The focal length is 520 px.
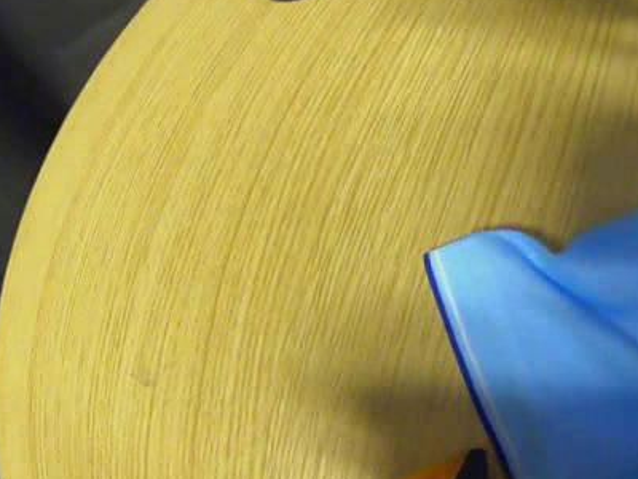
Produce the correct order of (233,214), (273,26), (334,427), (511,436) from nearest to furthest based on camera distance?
1. (511,436)
2. (334,427)
3. (233,214)
4. (273,26)

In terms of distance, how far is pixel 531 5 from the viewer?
0.173m

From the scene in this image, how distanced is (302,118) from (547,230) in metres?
0.110

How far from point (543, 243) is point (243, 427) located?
5.06 inches

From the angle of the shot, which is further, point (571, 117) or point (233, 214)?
point (233, 214)

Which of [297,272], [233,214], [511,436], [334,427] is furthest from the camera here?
[233,214]

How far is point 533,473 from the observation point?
124 millimetres

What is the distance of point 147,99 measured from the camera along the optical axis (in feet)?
0.863

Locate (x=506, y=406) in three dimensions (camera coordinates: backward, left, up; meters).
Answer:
(-0.134, -0.051, -0.056)

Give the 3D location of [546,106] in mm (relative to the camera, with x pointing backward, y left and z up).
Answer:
(-155, -73, 53)

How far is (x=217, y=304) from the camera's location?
0.195m

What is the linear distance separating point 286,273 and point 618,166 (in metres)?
0.120

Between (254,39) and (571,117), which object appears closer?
(571,117)

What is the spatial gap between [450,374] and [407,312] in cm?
2.6

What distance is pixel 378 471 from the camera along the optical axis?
0.486 feet

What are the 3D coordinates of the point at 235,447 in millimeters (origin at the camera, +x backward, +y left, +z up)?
(-176, 39, -83)

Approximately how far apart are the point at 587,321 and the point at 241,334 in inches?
4.76

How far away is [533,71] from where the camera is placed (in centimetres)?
16.2

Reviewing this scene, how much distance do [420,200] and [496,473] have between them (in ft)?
0.333

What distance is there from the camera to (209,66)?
0.246 metres

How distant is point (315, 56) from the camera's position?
0.212 metres

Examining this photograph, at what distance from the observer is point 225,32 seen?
0.252m

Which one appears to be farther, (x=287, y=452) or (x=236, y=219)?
(x=236, y=219)
